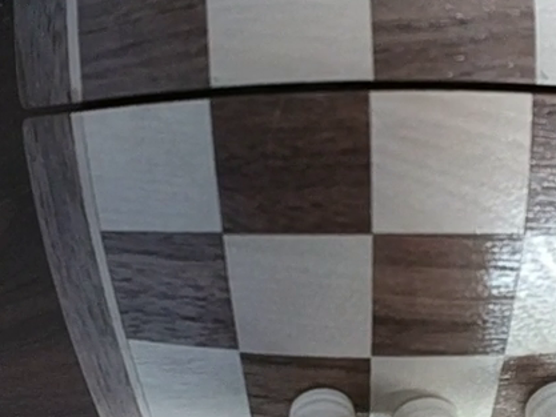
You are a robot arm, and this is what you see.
Of the spot at (38, 393) and the spot at (166, 113), the lower depth value goes to the spot at (166, 113).
Between the spot at (106, 176) and the spot at (50, 408), the one that comes first in depth is the spot at (106, 176).
Comparing the spot at (98, 316) with the spot at (348, 139), the object at greater depth is the spot at (98, 316).
